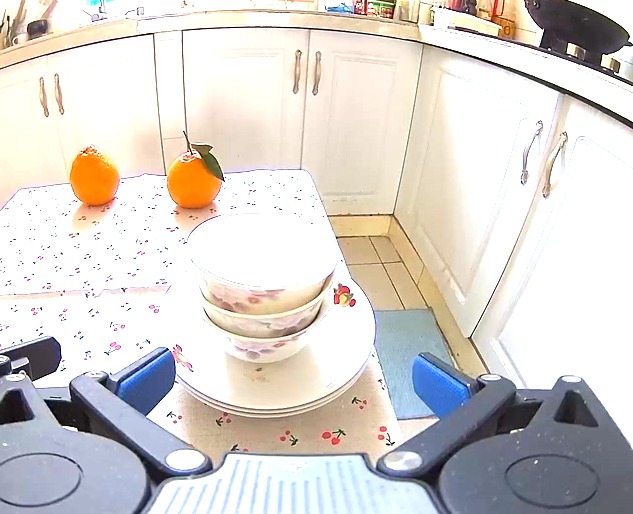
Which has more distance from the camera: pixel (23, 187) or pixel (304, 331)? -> Pixel (23, 187).
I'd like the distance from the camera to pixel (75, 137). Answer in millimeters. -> 997 mm.
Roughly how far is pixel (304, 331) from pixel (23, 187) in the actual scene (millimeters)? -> 1371 mm.
